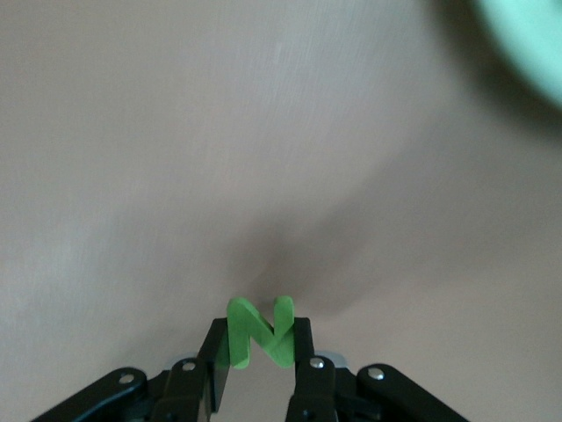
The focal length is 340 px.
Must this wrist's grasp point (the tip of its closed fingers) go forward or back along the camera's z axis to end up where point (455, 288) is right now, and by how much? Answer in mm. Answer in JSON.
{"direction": "forward", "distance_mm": 22}

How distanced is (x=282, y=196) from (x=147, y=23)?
104 mm

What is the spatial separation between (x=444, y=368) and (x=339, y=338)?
0.065 meters

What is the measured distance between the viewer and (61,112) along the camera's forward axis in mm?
162

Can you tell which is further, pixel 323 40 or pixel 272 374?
pixel 272 374

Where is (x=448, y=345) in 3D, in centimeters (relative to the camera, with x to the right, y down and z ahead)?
(9.3, 7.5, 19.1)

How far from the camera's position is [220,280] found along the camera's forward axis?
0.585 ft

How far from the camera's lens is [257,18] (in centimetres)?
16.0

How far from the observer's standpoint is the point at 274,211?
174 mm

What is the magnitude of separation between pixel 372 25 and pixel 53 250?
0.637 feet

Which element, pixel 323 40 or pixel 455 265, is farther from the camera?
pixel 455 265

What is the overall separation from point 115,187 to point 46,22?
8.1cm

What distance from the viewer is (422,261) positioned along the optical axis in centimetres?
18.2

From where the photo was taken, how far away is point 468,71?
0.167 metres

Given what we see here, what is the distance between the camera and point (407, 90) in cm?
16.8

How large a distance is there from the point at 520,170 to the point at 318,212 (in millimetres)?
108

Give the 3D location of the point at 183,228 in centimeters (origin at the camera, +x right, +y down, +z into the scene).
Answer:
(-5.1, 0.8, 17.3)

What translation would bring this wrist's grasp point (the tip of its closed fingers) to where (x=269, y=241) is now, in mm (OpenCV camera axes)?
(4, -45, 13)

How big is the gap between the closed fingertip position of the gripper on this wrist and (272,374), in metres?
0.039

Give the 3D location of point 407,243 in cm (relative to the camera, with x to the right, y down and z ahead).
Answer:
(6.6, 1.7, 18.0)

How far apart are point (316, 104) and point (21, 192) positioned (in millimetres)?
152

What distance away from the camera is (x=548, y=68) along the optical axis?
5.63 inches

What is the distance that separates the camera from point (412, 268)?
183 mm

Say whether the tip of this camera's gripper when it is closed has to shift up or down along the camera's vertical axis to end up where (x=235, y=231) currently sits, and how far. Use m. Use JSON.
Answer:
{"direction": "up", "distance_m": 0.050}
